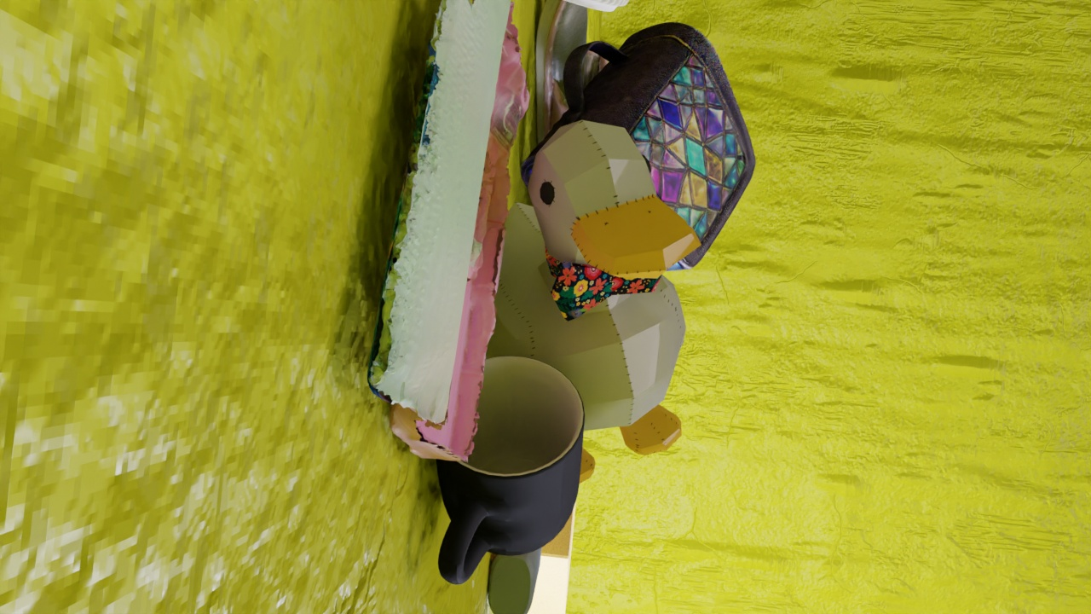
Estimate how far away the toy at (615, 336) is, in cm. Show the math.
Endpoints: (617, 125), (587, 430)
Actual size ≈ 20.6 cm
Apparent size = √((617 - 587)² + (430 - 125)²) = 306 px
Focal length ≈ 780 px
Distance = focal length × actual size / apparent size = 780 × 20.6 / 306 = 52.5 cm
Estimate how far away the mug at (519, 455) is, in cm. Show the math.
Endpoints: (489, 358), (474, 570)
Actual size ≈ 12.3 cm
Apparent size = √((489 - 474)² + (570 - 358)²) = 213 px
Distance = focal length × actual size / apparent size = 780 × 12.3 / 213 = 45.0 cm
